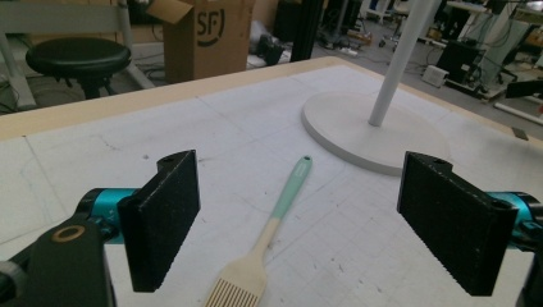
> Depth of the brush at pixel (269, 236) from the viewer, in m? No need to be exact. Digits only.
0.23
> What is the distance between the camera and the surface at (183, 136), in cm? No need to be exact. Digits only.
32
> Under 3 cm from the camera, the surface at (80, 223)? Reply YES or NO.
NO
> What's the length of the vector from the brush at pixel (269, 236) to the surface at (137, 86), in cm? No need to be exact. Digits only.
173
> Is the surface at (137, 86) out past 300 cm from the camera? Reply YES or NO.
NO
